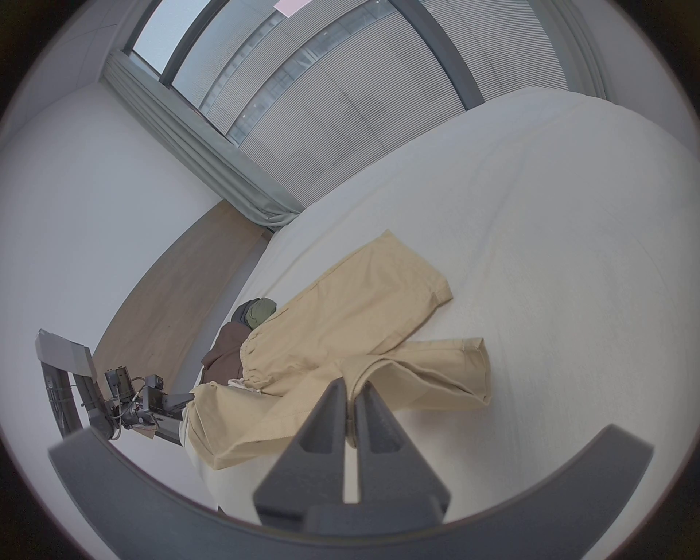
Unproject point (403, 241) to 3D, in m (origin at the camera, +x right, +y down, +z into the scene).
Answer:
(0.105, -0.076, 0.352)

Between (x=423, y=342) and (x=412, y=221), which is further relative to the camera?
(x=412, y=221)

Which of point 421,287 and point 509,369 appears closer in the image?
point 509,369

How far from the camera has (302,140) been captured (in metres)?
1.021

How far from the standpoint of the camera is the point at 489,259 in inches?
8.33

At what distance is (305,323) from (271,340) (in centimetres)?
9.6

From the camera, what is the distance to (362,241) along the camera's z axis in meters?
0.451

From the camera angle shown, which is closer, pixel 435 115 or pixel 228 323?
pixel 228 323

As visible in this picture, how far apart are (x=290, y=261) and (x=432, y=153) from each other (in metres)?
0.658

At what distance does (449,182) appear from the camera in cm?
37.4

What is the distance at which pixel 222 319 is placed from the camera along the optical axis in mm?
910

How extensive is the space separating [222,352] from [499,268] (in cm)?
67.1

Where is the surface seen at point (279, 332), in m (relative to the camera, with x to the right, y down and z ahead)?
(-0.152, 0.114, 0.396)

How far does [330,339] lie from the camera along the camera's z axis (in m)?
0.273

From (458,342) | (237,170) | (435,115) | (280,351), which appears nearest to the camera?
(458,342)

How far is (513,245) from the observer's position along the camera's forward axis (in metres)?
0.196

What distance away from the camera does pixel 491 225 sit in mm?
236

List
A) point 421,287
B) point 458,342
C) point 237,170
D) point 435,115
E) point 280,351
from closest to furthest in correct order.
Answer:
point 458,342 → point 421,287 → point 280,351 → point 435,115 → point 237,170

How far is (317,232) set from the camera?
0.723 meters

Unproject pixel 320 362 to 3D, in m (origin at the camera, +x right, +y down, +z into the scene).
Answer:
(-0.042, 0.120, 0.262)

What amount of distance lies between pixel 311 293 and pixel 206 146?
128.3 cm

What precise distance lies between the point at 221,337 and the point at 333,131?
48.58 inches

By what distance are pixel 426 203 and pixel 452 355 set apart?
12.84 inches
